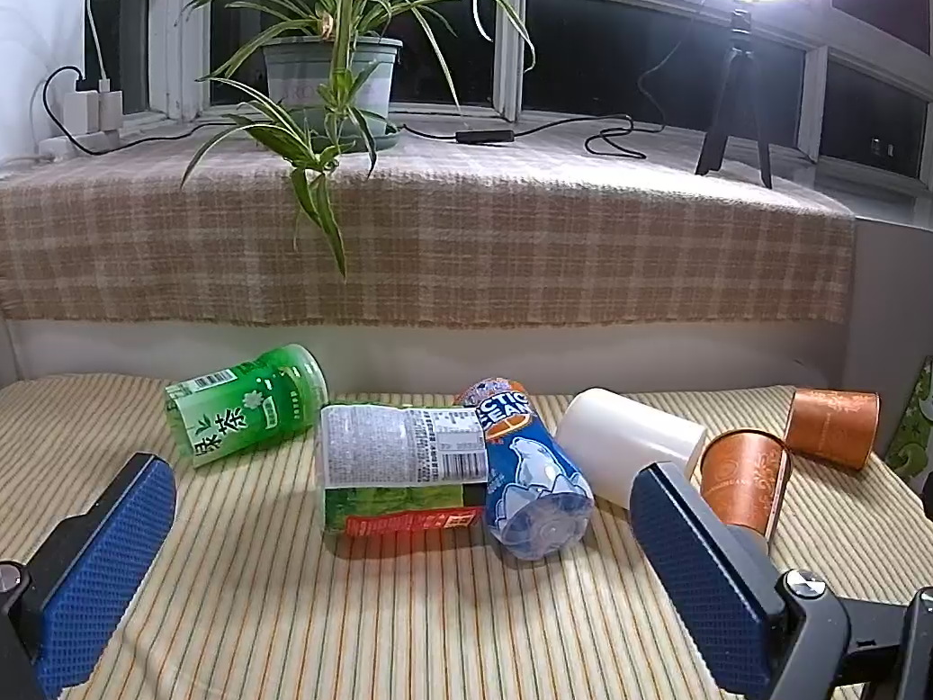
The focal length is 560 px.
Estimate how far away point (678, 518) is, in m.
0.09
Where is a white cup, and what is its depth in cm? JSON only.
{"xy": [613, 437], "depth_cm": 34.1}
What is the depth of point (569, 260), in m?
0.46
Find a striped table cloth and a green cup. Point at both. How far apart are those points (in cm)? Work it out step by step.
Striped table cloth: pixel (288, 694), depth ≈ 22.4 cm
Green cup: pixel (273, 397), depth ≈ 39.5 cm
Gap in the image plane ≈ 13.3 cm
Depth gap = 39.5 − 22.4 = 17.1 cm
Total distance = √(gap in the image plane² + depth gap²) = √(13.3² + 17.1²) = 21.7 cm
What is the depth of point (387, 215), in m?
0.44
